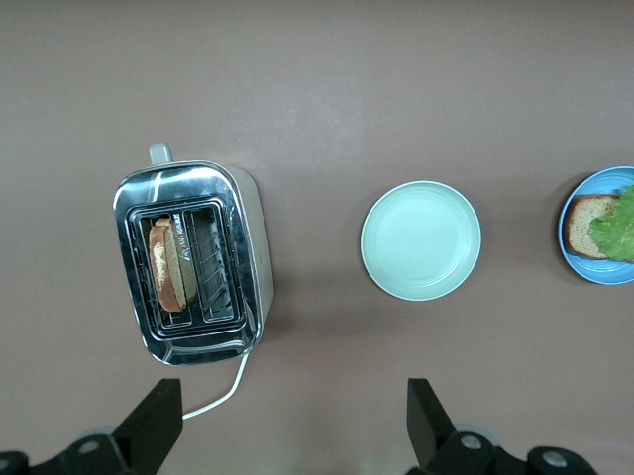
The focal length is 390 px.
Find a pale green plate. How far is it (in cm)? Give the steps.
Position in the image: (421, 237)
Endpoints: (361, 240), (480, 240)
Apparent size = 480 - 361 = 119 px
Physical size: about 19.8 cm
Depth = focal length * physical size / apparent size = 390 * 19.8 / 119 = 64.9 cm
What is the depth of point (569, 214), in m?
0.631
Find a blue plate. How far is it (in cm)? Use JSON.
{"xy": [610, 180], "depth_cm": 63.3}
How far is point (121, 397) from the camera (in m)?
0.677
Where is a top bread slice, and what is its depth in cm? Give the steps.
Position in the image: (586, 207)
Endpoints: (584, 256), (593, 194)
Apparent size = sqrt((593 - 584)^2 + (256 - 194)^2) = 63 px
Physical size: about 10.3 cm
Depth = focal length * physical size / apparent size = 390 * 10.3 / 63 = 63.8 cm
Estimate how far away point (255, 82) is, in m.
0.600
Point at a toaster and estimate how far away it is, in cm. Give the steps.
Position in the image: (210, 200)
Endpoints: (178, 163), (216, 360)
Apparent size = sqrt((216 - 178)^2 + (360 - 163)^2) = 201 px
Physical size: about 24.4 cm
Depth = focal length * physical size / apparent size = 390 * 24.4 / 201 = 47.3 cm
